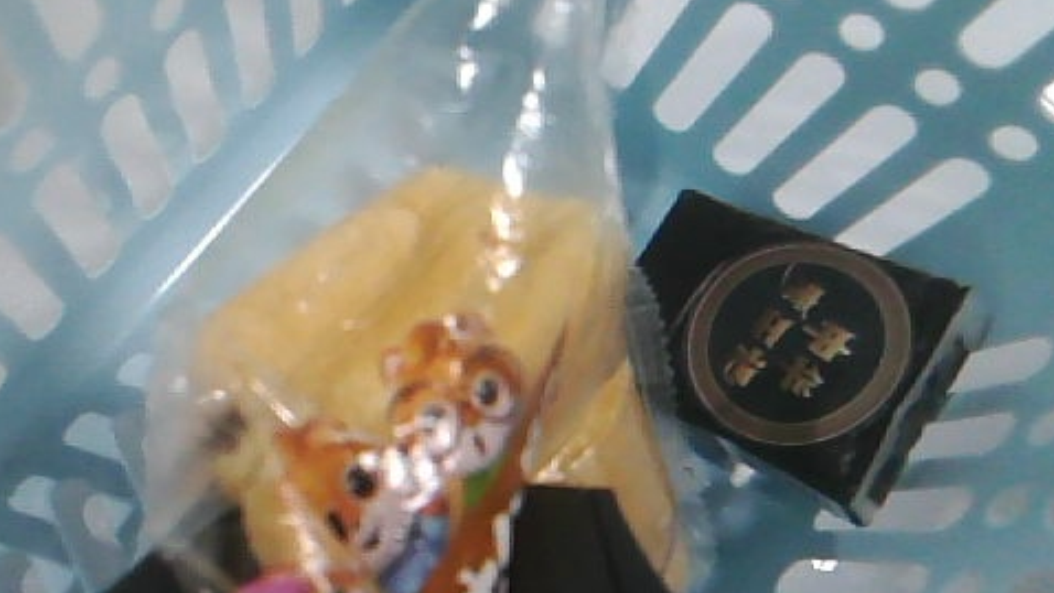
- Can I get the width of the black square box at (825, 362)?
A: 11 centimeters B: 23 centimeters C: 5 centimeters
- C
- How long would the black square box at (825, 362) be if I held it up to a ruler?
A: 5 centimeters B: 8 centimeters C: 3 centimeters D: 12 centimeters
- B
